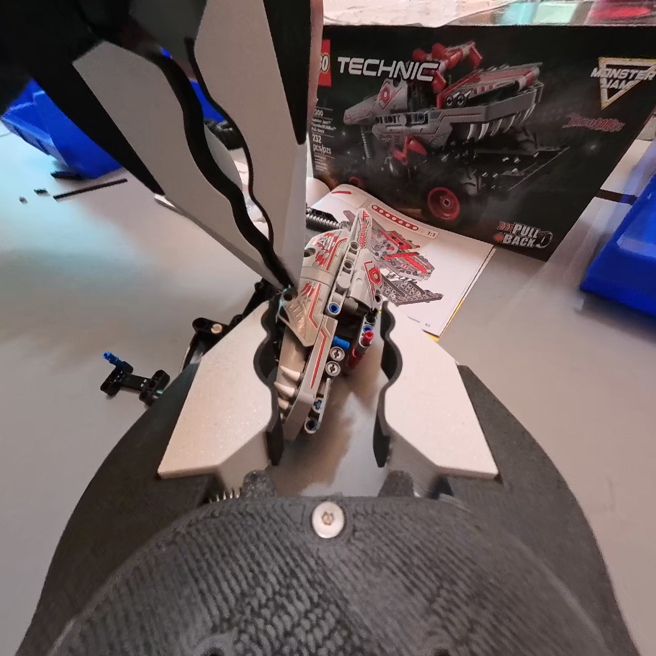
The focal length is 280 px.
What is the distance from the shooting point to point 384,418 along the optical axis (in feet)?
0.242

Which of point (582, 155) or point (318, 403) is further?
point (582, 155)

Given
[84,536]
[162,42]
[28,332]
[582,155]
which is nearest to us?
[84,536]

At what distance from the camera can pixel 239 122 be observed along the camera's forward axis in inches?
3.74

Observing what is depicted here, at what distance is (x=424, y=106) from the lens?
217mm

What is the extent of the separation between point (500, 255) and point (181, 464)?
28.4cm

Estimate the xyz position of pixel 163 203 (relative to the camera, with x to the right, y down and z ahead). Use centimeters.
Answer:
(-20.6, -15.7, 34.6)

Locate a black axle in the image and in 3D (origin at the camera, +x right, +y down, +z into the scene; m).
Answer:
[89, 190], at (-0.335, -0.193, 0.386)

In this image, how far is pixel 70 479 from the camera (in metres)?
0.163

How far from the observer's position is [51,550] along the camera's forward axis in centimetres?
14.3

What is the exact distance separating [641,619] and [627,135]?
247 mm

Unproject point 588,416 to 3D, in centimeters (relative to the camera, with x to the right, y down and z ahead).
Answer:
(15.4, 5.2, 16.2)

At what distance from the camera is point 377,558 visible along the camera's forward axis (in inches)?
1.77

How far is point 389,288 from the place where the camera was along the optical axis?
0.235 metres

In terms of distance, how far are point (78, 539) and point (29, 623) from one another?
0.507ft

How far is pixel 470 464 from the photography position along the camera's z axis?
0.205 ft

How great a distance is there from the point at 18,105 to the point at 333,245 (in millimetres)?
641

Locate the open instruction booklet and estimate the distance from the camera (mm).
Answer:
(443, 270), 244 mm

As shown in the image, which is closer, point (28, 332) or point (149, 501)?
point (149, 501)
